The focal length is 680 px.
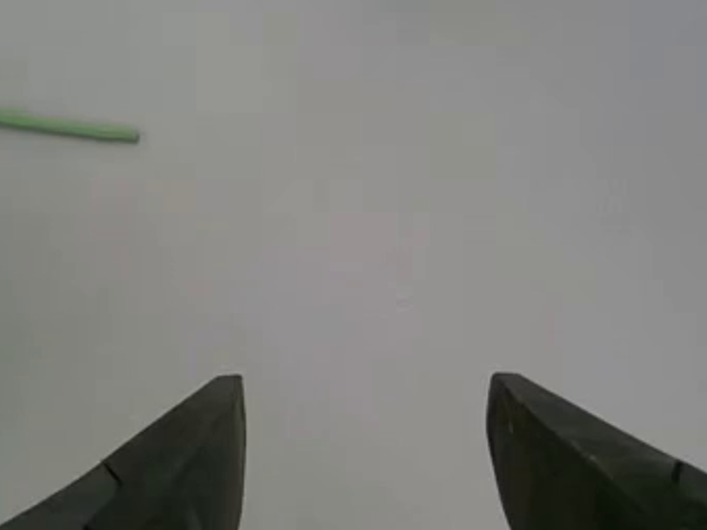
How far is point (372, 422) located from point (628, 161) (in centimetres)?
14.5

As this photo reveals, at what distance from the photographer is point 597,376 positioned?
260 millimetres

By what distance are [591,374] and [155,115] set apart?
19.6 cm

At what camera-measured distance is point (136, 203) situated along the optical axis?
0.862 feet

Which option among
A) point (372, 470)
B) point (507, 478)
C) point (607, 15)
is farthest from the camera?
point (607, 15)

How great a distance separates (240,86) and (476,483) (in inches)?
7.02

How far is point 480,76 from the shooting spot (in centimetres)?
28.4

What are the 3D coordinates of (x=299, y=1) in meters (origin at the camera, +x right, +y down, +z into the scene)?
(-0.023, -0.110, 0.287)

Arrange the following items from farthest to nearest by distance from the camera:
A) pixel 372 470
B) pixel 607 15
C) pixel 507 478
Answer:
pixel 607 15
pixel 372 470
pixel 507 478

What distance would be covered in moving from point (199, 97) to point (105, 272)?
80 millimetres

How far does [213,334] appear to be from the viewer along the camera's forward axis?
25.3 cm

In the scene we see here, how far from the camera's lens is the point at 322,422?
0.817ft

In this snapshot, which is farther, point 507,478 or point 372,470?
point 372,470

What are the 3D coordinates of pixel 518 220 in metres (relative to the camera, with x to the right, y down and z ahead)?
(0.063, -0.017, 0.271)

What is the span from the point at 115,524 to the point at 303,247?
8.13 inches

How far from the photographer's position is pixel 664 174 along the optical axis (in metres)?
0.280

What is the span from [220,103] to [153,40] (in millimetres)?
40

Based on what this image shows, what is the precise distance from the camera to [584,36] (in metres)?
0.291

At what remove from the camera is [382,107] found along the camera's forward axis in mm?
278

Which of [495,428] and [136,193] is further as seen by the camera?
[136,193]

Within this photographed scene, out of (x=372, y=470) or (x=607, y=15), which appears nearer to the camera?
(x=372, y=470)

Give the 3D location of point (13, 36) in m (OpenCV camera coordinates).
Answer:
(-0.141, -0.095, 0.275)

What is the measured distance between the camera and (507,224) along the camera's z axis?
10.66 inches
